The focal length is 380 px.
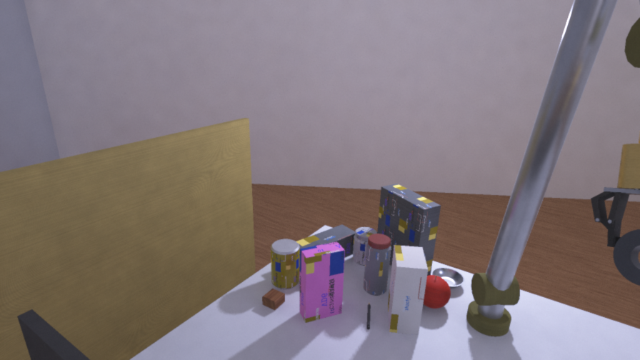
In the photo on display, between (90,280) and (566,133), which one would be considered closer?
(566,133)

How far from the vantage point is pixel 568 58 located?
0.593 metres

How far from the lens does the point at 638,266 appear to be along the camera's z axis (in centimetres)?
48.3

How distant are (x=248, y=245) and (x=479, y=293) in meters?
0.959

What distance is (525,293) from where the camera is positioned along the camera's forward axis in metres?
0.999

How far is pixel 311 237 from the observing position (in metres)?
1.104

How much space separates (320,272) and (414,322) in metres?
0.233

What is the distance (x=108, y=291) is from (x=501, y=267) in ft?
3.350

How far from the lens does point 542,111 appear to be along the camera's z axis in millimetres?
649

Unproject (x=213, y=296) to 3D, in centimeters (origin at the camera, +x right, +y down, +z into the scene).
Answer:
(-40.1, 43.8, 145.2)

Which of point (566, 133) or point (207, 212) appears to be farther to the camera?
point (207, 212)

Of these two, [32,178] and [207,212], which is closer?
[32,178]

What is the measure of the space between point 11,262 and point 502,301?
109.2cm

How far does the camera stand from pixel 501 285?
81.6 cm

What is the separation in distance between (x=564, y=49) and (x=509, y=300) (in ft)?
1.695

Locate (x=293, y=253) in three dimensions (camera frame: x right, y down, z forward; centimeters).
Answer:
(-6.5, 18.5, 95.9)

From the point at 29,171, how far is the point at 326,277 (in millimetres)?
704

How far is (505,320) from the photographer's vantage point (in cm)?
85.0

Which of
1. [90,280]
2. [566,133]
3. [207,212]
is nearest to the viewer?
[566,133]

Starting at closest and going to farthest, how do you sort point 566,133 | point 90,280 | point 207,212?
point 566,133 → point 90,280 → point 207,212

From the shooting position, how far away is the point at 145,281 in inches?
46.41

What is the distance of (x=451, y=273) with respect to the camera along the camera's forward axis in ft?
3.449

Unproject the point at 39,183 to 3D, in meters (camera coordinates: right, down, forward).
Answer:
(-0.642, 0.009, 0.880)
